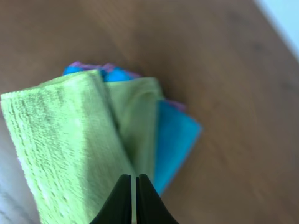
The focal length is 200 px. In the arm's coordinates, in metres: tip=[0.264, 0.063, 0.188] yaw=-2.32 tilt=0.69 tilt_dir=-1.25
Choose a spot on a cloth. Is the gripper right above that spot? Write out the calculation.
Cloth: pixel (85, 137)
Where the gripper would land: (91, 163)
Offset right in the image: about -0.006 m
Offset up in the image: about 0.023 m
Image right, in the arm's axes = (cos(yaw), sin(yaw)) = (cos(-2.32), sin(-2.32)) = (-0.681, -0.732)
Image up, in the arm's axes = (-sin(yaw), cos(yaw)) = (0.732, -0.681)
Move = offset right * image right + offset up * image up = -0.006 * (-0.681, -0.732) + 0.023 * (0.732, -0.681) = (0.021, -0.011) m
New position = tip + move = (0.264, 0.063) + (0.021, -0.011) = (0.285, 0.052) m
Length of the move = sqrt(0.021^2 + (-0.011)^2) = 0.024 m
Lined up (within 0.02 m)? 0.024 >= 0.02, so no
